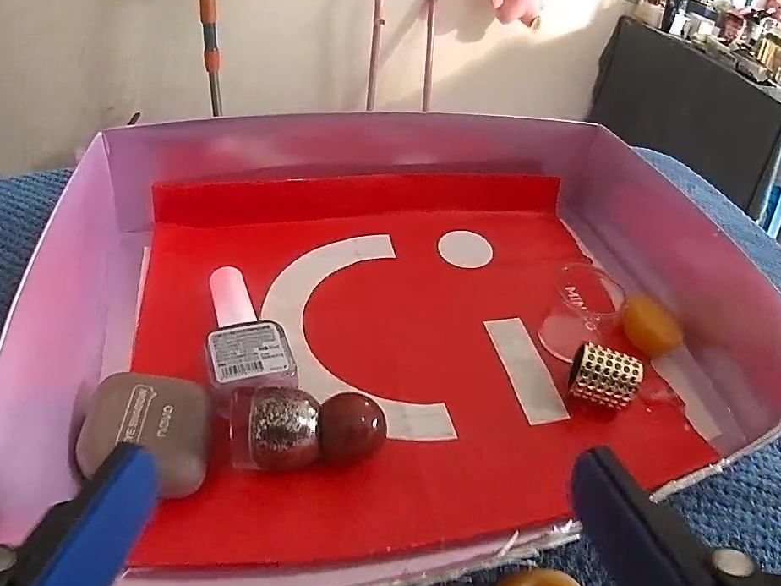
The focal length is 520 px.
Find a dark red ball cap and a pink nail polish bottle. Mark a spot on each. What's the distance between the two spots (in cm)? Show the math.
Dark red ball cap: pixel (352, 429), depth: about 18.3 cm
Pink nail polish bottle: pixel (247, 338), depth: about 21.1 cm
Offset in the image plane: about 5.3 cm
Depth offset = 21.1 - 18.3 = 2.8 cm
Total distance = sqrt(offset in the image plane^2 + depth offset^2) = sqrt(5.3^2 + 2.8^2) = 6.0 cm
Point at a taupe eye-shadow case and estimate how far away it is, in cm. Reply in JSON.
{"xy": [144, 432], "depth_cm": 17.1}
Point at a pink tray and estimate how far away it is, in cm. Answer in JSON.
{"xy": [28, 355], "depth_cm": 14.8}
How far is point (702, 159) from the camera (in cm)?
110.4
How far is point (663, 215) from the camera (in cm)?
27.0
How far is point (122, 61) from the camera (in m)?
1.092
